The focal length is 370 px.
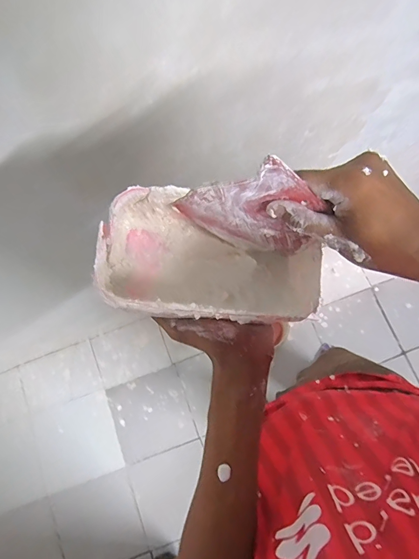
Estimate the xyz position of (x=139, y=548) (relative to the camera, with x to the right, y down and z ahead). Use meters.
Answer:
(-0.252, 0.969, 1.350)

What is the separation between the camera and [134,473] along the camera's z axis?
4.620 ft

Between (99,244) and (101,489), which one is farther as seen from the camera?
(101,489)

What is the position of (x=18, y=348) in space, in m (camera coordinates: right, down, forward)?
(-0.804, 0.290, 1.577)

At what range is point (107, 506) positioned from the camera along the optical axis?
139.1 centimetres

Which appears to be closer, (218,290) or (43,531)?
(218,290)

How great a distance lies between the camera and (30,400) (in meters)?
1.494

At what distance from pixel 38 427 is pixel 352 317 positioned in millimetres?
1331

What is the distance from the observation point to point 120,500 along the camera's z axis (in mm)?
1388

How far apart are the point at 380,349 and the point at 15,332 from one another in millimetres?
1529

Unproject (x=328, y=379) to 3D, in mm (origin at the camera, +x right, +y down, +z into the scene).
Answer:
(188, 157, 591)

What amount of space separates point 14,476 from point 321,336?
1.322 metres

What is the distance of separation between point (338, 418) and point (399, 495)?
16.9 centimetres

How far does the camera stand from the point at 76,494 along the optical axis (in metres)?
1.403

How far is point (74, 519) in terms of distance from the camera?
1.381 meters

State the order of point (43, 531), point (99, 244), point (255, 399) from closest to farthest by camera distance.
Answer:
point (99, 244), point (255, 399), point (43, 531)

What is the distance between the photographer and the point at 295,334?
1.545 metres

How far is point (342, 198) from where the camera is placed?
0.862 ft

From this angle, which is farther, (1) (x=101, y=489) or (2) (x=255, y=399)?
(1) (x=101, y=489)

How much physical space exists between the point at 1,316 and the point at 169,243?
146.7 cm

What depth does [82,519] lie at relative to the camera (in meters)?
1.382

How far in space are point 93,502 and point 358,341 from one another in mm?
1214

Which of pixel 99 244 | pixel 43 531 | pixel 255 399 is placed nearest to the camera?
pixel 99 244
